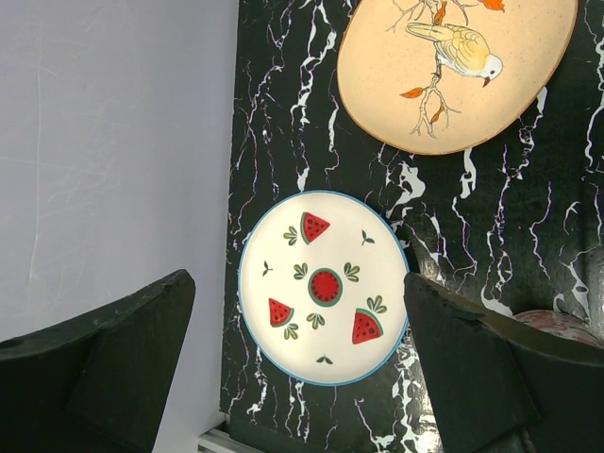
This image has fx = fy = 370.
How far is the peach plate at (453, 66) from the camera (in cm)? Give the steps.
Actual size ≈ 18.9 cm
Edges: (337, 77), (549, 77)
Size in pixels = 549 - 337 = 212 px
Depth = focal length * actual size / size in pixels = 370 * 18.9 / 212 = 33.0 cm
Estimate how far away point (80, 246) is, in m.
0.349
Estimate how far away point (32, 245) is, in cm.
31.4
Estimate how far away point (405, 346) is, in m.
0.362
